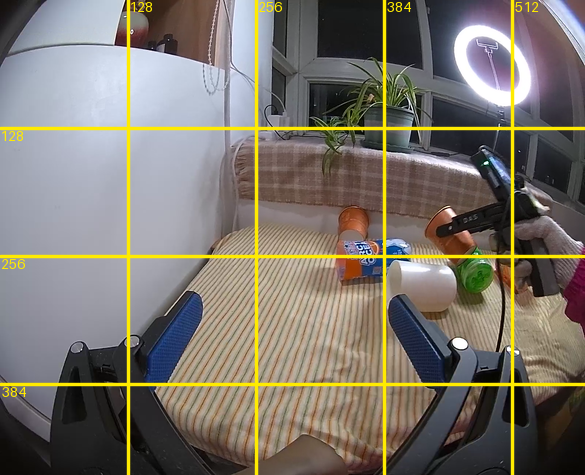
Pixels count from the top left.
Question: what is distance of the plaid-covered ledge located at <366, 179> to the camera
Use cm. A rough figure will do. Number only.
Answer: 45

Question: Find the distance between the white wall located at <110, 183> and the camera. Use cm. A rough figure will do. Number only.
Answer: 22

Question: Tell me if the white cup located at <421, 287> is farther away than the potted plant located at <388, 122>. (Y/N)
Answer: N

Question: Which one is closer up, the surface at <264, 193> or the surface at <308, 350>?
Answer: surface at <308, 350>

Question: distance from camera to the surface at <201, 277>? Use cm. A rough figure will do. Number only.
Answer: 36

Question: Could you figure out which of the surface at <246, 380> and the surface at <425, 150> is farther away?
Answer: surface at <425, 150>

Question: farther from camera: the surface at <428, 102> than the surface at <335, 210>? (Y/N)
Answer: Y

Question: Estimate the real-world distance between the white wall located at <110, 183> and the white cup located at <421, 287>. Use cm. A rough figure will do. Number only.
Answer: 43

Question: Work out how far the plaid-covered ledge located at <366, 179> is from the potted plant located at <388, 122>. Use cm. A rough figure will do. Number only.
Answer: 17

